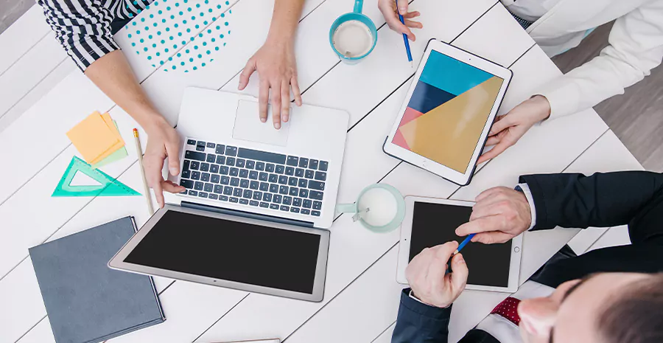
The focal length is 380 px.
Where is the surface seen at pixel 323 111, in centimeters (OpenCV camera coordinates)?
(-2, -14, 90)

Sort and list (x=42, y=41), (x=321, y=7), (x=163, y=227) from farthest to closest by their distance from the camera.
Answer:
(x=42, y=41)
(x=321, y=7)
(x=163, y=227)

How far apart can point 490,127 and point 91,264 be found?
3.18 feet

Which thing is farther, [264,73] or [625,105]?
[625,105]

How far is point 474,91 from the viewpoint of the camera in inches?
34.6

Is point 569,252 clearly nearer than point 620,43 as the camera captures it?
No

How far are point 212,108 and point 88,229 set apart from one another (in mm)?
407

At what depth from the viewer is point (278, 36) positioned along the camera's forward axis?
89 centimetres

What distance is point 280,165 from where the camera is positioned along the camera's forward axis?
2.85ft

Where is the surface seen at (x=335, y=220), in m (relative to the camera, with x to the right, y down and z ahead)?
(0.01, 0.11, 0.89)

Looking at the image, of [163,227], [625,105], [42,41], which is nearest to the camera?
[163,227]

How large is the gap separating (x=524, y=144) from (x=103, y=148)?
3.30 feet

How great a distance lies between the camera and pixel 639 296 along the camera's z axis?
18.1 inches

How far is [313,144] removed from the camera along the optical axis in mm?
885

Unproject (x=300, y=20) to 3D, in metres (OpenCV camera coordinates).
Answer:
(-0.08, -0.37, 0.93)

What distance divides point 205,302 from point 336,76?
24.3 inches

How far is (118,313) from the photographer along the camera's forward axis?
0.87m

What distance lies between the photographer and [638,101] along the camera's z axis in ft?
5.15

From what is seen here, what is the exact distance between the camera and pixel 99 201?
91 centimetres

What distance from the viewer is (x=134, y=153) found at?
915mm

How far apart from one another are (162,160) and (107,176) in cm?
17

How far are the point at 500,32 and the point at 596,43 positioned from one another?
95 cm
